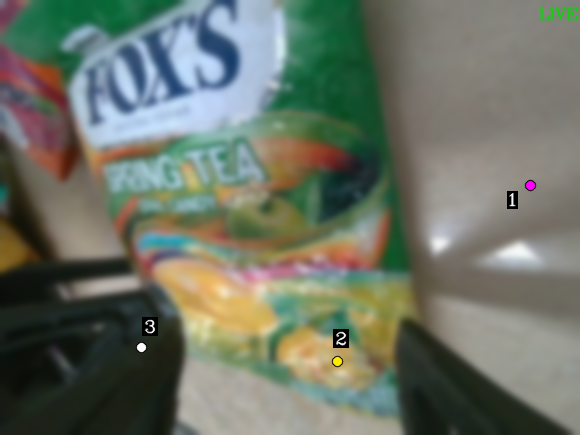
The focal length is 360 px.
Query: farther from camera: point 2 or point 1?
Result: point 2
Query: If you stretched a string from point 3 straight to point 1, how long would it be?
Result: 9.0 cm
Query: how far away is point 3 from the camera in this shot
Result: 7.4 cm
